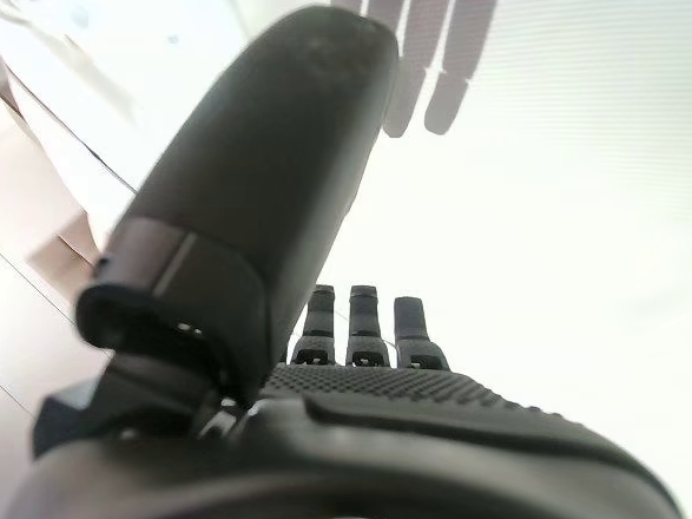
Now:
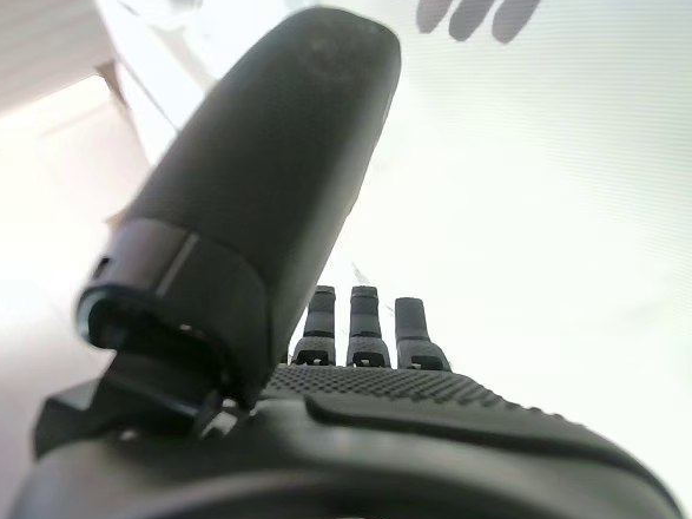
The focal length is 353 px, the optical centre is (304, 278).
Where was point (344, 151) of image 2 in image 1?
on the gripper
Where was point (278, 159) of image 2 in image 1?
on the gripper
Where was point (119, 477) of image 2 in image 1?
on the gripper
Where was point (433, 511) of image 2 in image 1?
on the gripper
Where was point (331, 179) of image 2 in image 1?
on the gripper
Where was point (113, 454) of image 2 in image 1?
on the gripper
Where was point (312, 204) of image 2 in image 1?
on the gripper
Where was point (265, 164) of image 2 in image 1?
on the gripper
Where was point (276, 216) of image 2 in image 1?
on the gripper
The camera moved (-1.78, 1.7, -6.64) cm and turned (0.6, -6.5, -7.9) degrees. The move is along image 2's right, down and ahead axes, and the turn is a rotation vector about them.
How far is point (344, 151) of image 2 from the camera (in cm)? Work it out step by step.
Match in image 1: it moves with the camera, so can't triangulate
Estimated depth ≈ 7.0 cm
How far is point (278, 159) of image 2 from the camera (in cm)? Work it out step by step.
Match in image 1: it moves with the camera, so can't triangulate
Estimated depth ≈ 6.0 cm
